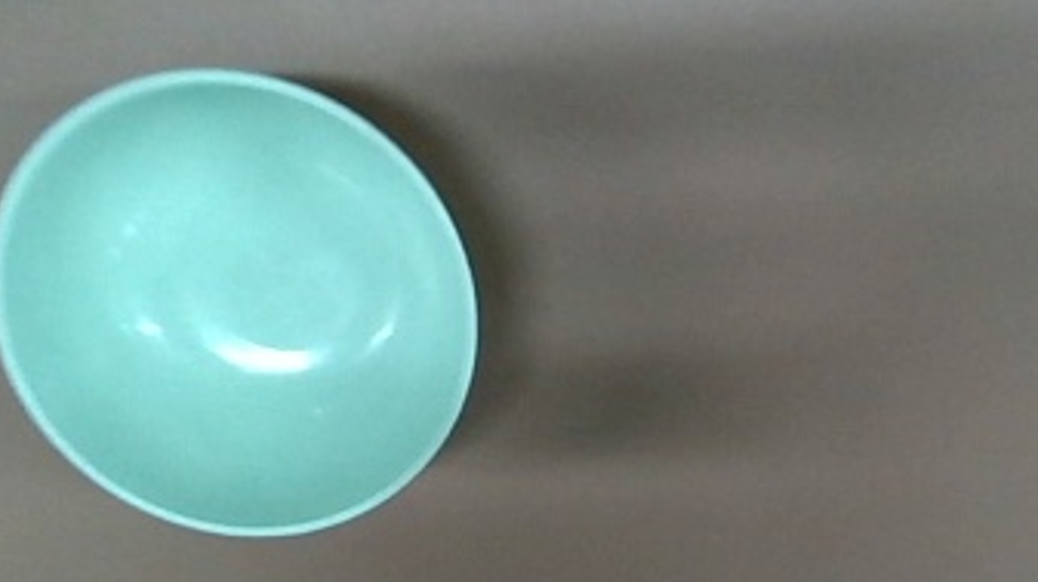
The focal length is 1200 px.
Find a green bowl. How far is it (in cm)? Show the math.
Pixel: (232, 287)
Edge pixels: (232, 72), (232, 534)
Span in pixels = 534 - 72 = 462 px
Physical span ~ 13.5 cm
Depth = focal length * physical span / span in pixels = 1200 * 13.5 / 462 = 35.1 cm
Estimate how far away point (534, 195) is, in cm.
37.3
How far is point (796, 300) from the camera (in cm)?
38.3
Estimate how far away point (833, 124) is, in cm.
36.3
